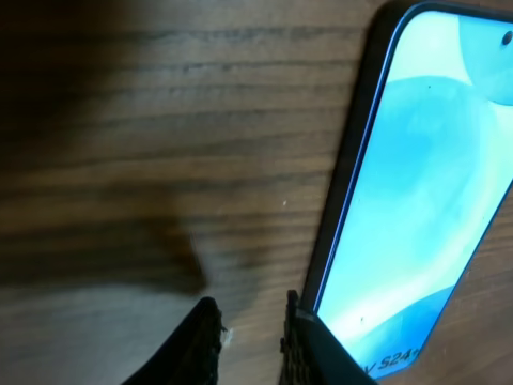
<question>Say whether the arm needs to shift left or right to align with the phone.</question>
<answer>Right</answer>
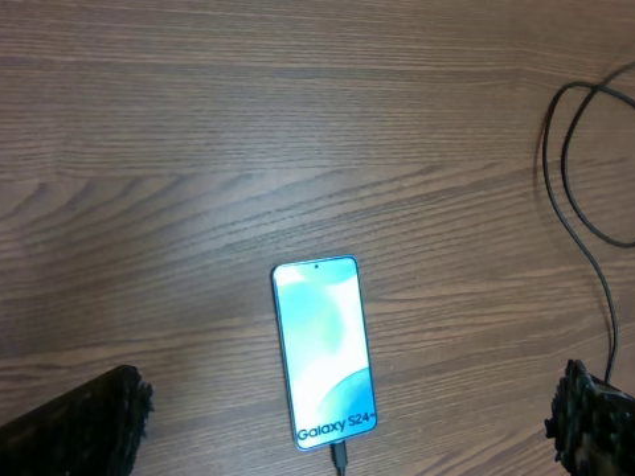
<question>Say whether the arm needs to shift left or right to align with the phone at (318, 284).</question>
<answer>Left</answer>
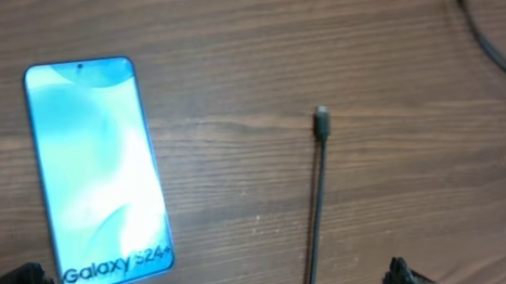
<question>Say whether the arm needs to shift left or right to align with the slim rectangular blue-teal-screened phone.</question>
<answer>Left</answer>
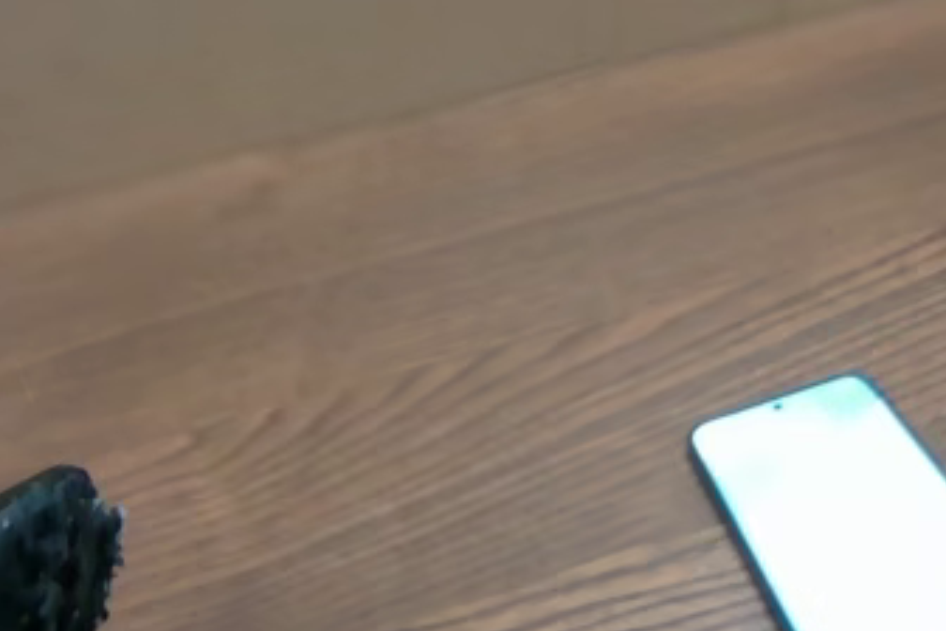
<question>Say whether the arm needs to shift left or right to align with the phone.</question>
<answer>Right</answer>
